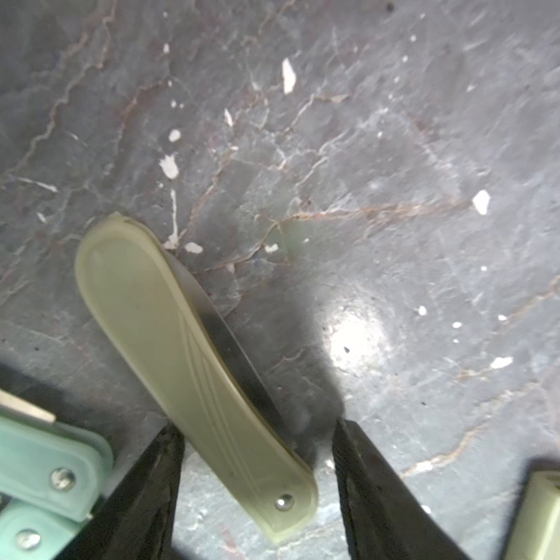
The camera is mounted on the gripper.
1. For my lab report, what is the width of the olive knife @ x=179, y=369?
My estimate is 2.6 centimetres.
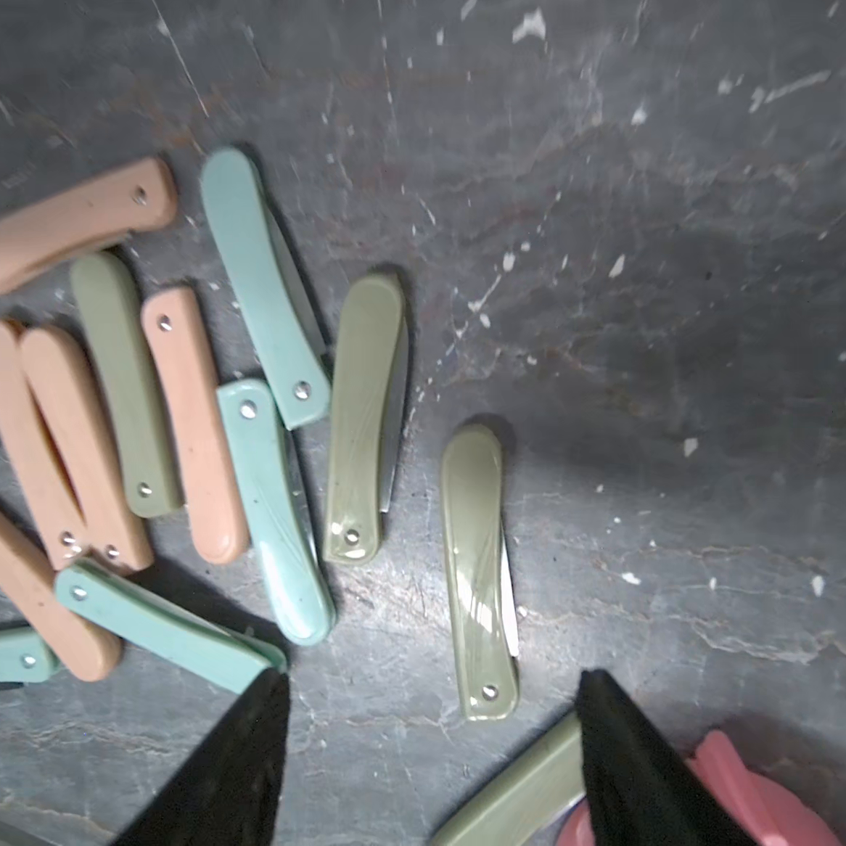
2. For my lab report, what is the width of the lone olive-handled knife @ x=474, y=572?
My estimate is 2.4 centimetres.
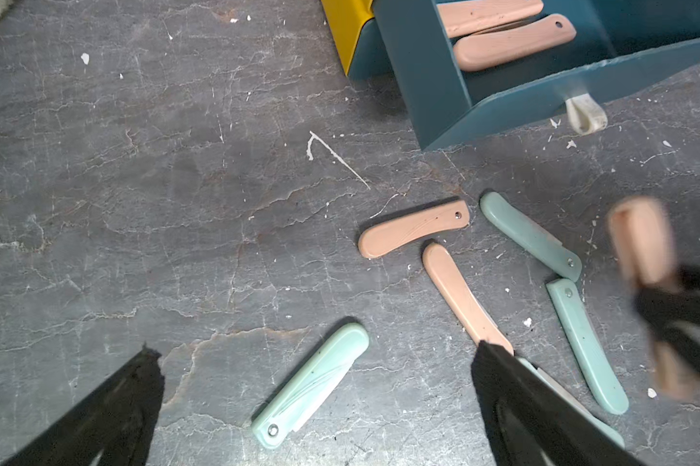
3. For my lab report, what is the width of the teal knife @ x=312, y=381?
My estimate is 2.7 centimetres.
